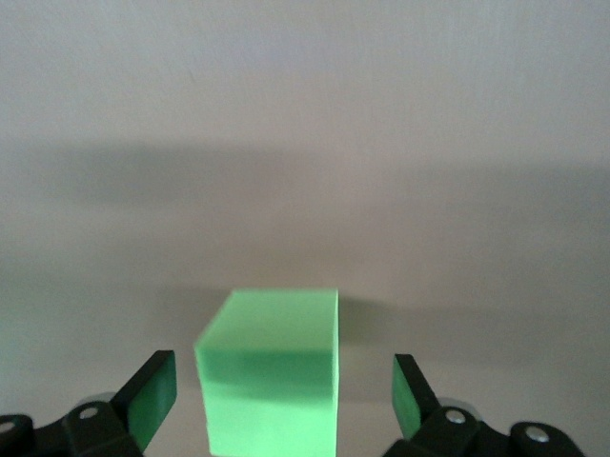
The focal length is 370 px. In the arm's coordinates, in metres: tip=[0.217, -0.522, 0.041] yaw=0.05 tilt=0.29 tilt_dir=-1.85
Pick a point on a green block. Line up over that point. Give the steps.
Green block: pixel (268, 351)
Where the gripper would land: (284, 372)
Error right in the picture ≈ -0.003 m
Error up in the picture ≈ 0.022 m
Picture right, in the arm's axes = (cos(yaw), sin(yaw)) = (cos(0.05), sin(0.05)) = (0.999, 0.050)
Picture up, in the arm's axes = (-sin(yaw), cos(yaw)) = (-0.050, 0.999)
Move = error right × picture right + error up × picture up = -0.003 × (0.999, 0.050) + 0.022 × (-0.050, 0.999) = (-0.004, 0.022) m
Goal = tip + move = (0.217, -0.522) + (-0.004, 0.022) = (0.213, -0.500) m
Distance to move = √((-0.004)² + 0.022²) = 0.022 m
Lined up before the move (within 0.02 m)? 0.022 ≥ 0.02, so no
